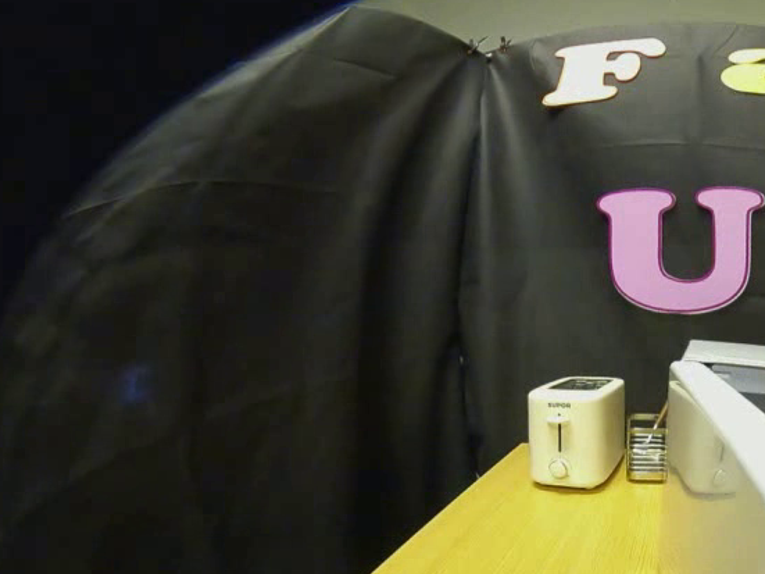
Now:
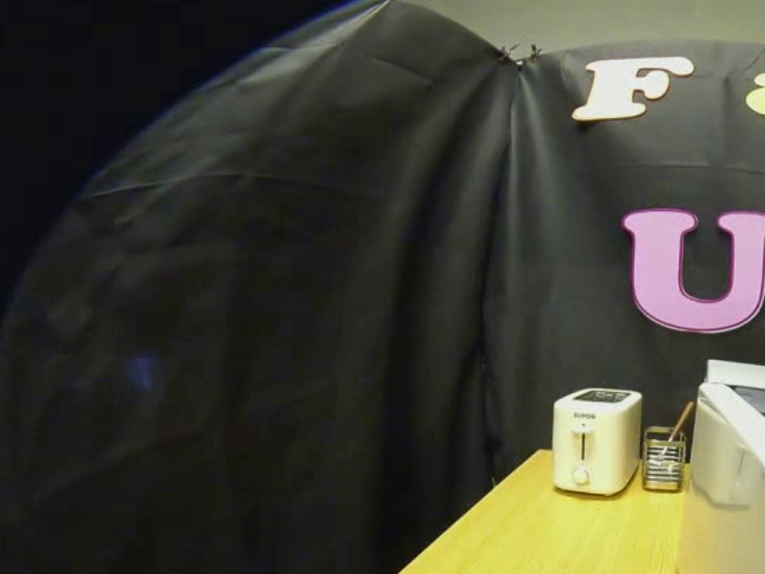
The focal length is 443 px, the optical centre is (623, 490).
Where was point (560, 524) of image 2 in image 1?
[536, 520]
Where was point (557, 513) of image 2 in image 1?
[534, 509]
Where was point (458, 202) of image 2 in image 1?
[426, 193]
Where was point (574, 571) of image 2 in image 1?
[548, 571]
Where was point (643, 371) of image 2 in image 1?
[627, 357]
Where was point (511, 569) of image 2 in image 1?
[482, 570]
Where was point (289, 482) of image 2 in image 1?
[259, 487]
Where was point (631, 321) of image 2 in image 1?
[611, 305]
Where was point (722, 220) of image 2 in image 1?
[701, 196]
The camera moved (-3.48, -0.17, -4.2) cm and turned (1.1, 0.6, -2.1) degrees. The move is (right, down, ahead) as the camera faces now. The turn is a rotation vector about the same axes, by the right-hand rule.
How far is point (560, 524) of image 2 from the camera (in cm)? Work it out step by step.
In image 1: (536, 520)
Lens distortion: small
With the camera's turn undone = (536, 520) rotated by (-1.1, -0.6, 2.1) degrees = (530, 525)
Parallax in x = 530 − 560 = -30 px
Pixels from centre = 530 − 623 = -93 px
Depth = (focal length × move right − pixels from centre × move ahead) / parallax = (443 × (-3.48) − (-93) × (-4.2)) / (-30) = (-1541.64 − 390.6) / (-30) = -1932.24 / (-30) = 64.4 cm
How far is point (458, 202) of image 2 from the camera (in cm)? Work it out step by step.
In image 1: (426, 193)
Lens distortion: too large to triangulate
Depth ≈ 64.9 cm
